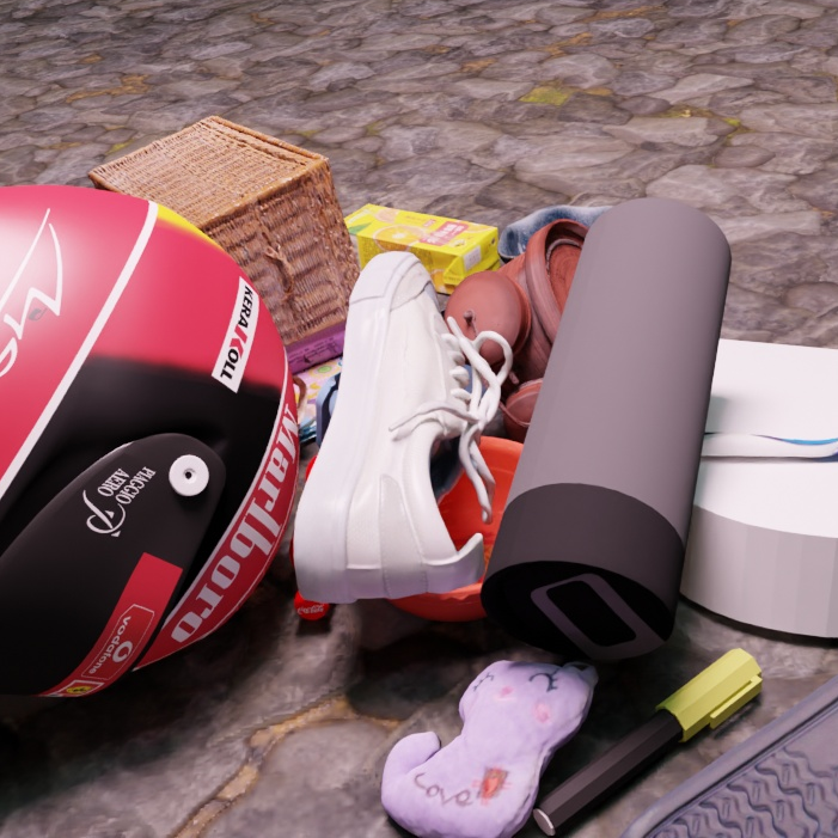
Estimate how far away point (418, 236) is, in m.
0.88
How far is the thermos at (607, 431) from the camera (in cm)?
53.7
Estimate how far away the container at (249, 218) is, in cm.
78.7
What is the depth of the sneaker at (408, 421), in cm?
57.1
